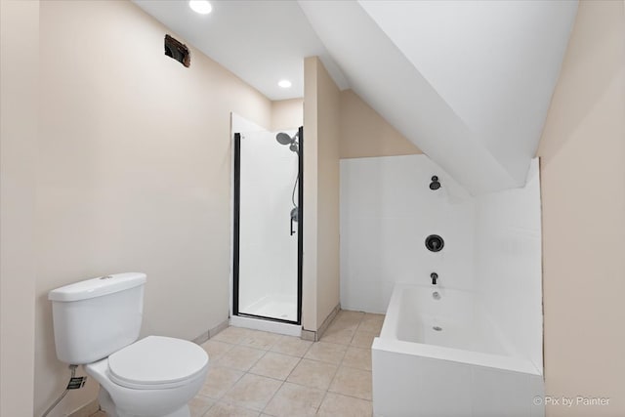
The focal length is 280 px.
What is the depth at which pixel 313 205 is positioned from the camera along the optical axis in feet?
8.17

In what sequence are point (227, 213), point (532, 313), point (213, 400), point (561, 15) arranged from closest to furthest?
point (561, 15) → point (532, 313) → point (213, 400) → point (227, 213)

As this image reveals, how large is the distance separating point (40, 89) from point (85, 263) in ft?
2.95

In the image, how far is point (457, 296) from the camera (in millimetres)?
2553

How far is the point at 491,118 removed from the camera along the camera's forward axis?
3.87ft

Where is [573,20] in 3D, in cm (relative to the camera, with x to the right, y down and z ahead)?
(86, -62, 93)

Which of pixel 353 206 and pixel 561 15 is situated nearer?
pixel 561 15

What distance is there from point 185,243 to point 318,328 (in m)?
1.35

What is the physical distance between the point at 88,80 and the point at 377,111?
2.40 meters

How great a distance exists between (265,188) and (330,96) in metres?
1.18

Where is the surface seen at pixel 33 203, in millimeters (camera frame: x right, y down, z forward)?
(-1040, -18, 1053)

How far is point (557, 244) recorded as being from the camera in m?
1.09

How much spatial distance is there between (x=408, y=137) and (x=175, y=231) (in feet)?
7.15

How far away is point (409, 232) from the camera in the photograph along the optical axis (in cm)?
294

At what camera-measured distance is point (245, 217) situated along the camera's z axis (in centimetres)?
294

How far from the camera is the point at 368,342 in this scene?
243cm

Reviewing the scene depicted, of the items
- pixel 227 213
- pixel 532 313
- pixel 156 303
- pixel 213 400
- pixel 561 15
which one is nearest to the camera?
pixel 561 15

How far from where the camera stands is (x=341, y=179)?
3.20 meters

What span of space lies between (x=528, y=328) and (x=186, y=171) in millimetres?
2396

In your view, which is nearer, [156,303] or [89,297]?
[89,297]

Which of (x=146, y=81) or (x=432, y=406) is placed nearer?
(x=432, y=406)

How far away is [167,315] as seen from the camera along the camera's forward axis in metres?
2.09

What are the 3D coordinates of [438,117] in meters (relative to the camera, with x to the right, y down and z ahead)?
(0.63, -0.45, 1.40)
